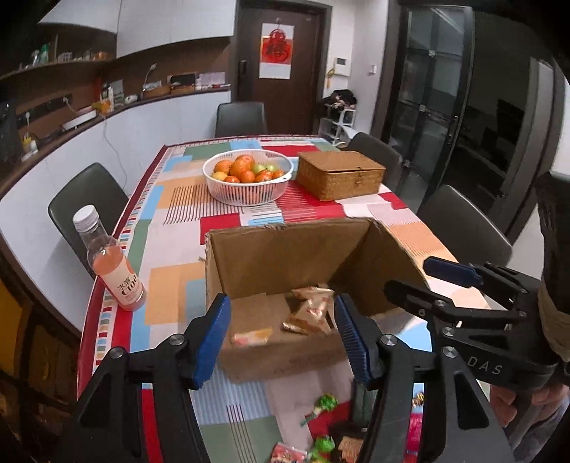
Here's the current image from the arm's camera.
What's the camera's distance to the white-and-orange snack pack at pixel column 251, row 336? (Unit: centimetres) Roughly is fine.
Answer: 29 cm
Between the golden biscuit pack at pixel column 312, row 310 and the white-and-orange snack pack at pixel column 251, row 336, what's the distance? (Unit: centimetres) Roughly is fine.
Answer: 10 cm
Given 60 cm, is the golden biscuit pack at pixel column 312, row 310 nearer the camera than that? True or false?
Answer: true
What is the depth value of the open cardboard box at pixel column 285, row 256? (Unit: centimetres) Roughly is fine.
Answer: 30 cm
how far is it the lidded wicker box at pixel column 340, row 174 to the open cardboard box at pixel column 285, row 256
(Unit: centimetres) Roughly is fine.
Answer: 36 cm
